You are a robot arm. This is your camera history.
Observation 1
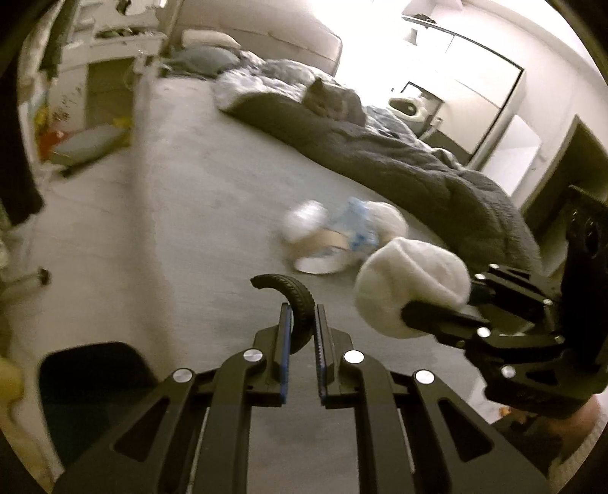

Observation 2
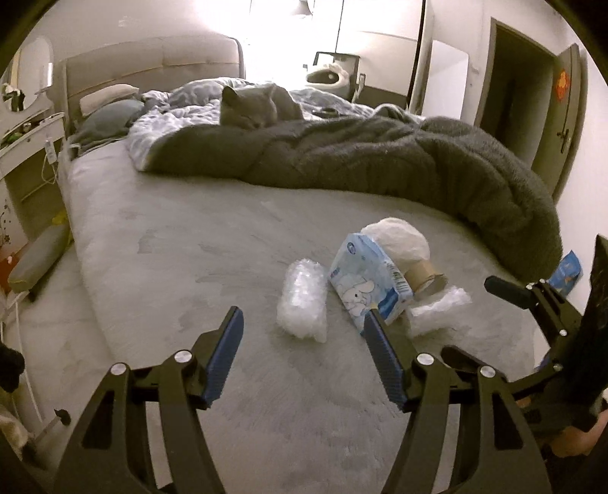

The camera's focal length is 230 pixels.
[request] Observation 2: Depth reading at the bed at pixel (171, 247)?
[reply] Around 238 millimeters.
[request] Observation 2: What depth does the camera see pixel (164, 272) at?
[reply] Around 211 millimeters.
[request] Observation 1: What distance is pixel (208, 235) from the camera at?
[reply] Around 225 millimeters.
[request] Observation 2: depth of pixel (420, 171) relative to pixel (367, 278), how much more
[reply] Around 148 millimeters.
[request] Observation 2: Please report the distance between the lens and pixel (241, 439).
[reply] Around 114 millimeters.
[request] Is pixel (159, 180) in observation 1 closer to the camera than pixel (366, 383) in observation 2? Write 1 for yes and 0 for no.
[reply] 0
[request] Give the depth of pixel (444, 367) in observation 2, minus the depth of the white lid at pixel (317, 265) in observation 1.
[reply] -180 millimeters.
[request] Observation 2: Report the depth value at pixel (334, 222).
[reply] Around 296 millimeters.
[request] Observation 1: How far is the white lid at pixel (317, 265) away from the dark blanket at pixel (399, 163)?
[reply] Around 310 millimeters.
